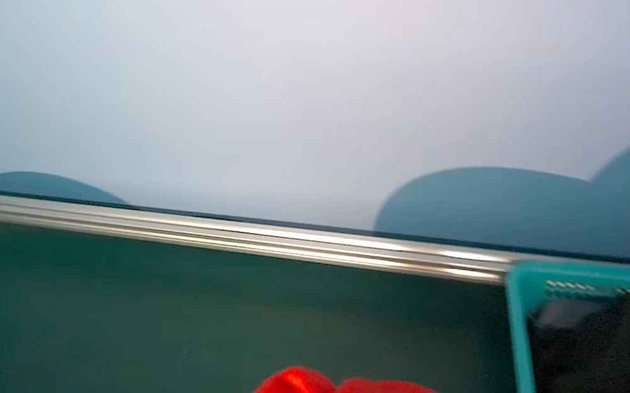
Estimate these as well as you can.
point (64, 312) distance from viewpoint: 64.7cm
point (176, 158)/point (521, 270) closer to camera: point (521, 270)
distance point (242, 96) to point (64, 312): 43.4cm
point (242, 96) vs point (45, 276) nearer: point (242, 96)
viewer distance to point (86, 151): 62.3cm
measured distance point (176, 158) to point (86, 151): 14.5cm
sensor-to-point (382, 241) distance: 56.1cm
